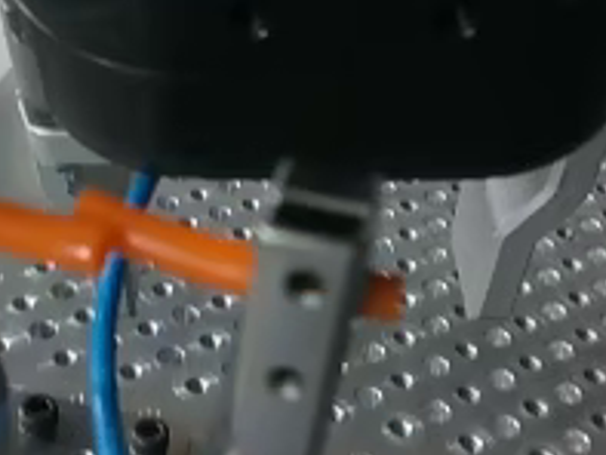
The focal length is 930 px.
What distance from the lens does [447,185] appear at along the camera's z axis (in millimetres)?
386

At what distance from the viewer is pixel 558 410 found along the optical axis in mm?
289

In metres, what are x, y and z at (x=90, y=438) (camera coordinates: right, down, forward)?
(-0.056, 0.056, 0.243)

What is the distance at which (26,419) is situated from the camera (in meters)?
0.240

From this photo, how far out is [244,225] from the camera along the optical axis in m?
0.342

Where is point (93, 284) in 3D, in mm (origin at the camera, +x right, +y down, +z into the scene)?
(-68, 19, 300)

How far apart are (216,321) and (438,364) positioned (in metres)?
0.071

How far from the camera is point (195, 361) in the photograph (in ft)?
0.917

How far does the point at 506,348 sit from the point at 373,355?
0.044 metres

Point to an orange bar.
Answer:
(32,222)

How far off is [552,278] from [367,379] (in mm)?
99

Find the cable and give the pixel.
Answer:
(106, 413)

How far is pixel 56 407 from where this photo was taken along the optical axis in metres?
0.245

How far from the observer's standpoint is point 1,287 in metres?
0.292

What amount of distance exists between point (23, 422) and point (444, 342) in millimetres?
137

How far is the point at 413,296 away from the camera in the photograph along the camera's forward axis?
0.323 m
